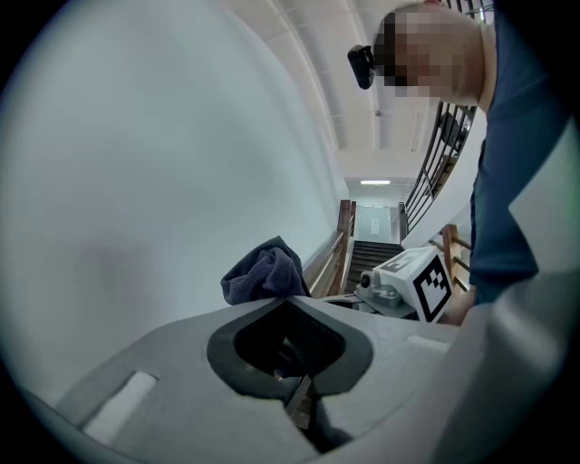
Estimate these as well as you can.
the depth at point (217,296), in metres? Approx. 0.299 m
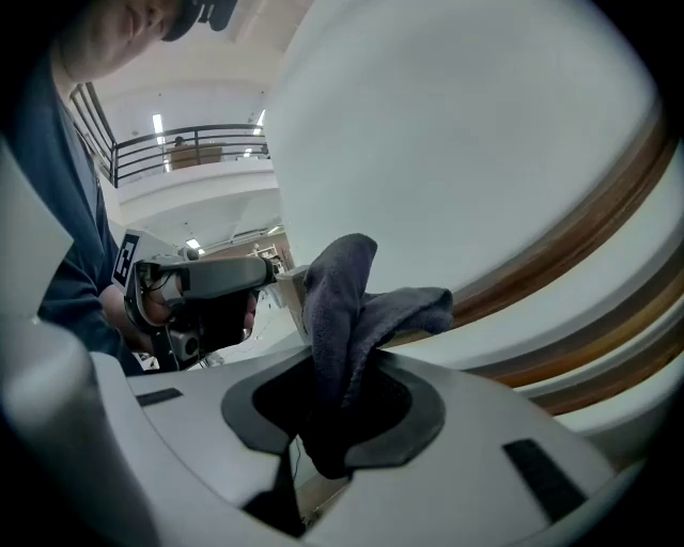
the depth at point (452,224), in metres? Approx. 0.301 m
